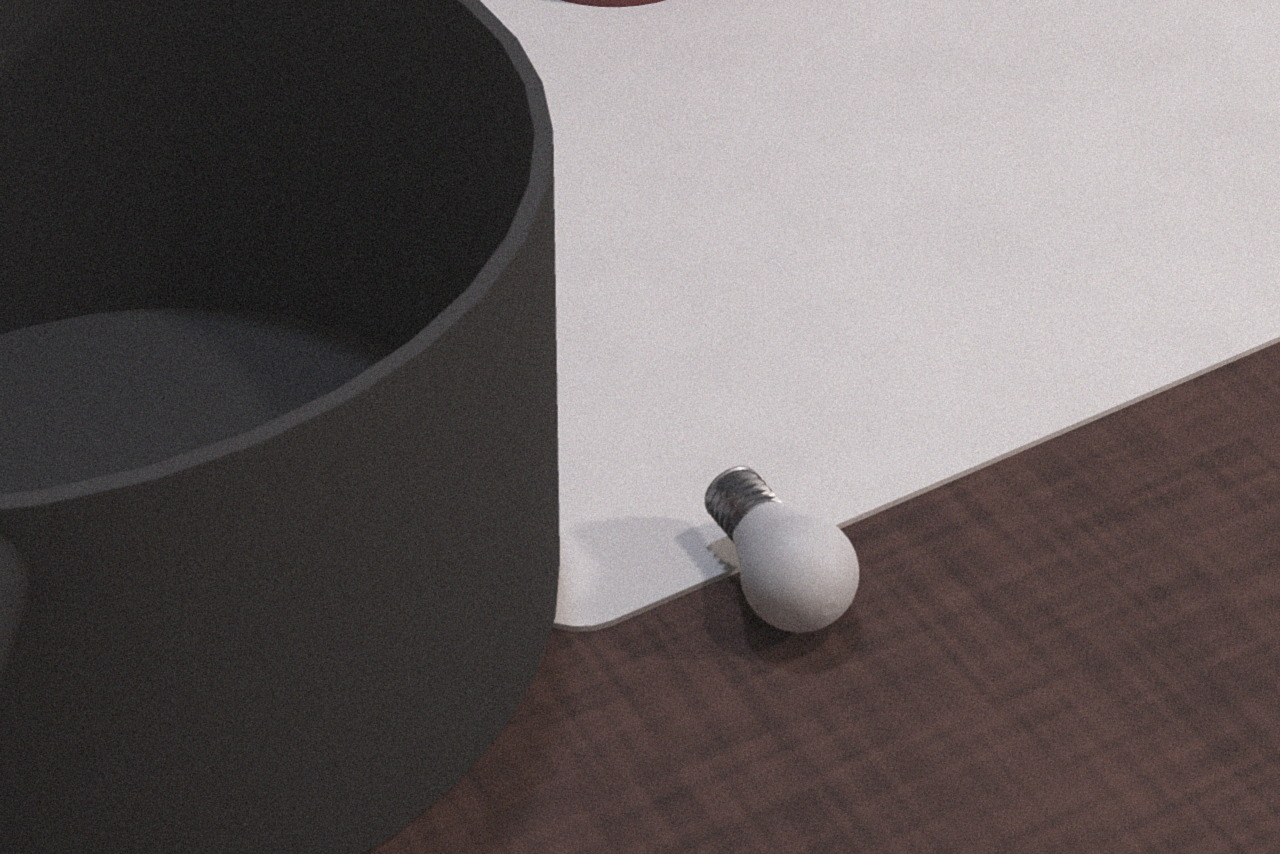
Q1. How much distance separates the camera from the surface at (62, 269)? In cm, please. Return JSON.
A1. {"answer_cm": 47.8}

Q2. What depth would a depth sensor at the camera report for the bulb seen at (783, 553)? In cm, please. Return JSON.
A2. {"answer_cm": 40.5}

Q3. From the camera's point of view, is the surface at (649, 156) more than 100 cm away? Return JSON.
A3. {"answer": false}

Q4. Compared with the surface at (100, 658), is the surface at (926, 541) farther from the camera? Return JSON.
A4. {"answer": true}

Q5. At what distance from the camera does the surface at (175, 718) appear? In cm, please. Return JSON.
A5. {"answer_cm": 33.9}

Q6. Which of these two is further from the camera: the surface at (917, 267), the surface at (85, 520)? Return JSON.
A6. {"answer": "surface at (917, 267)"}

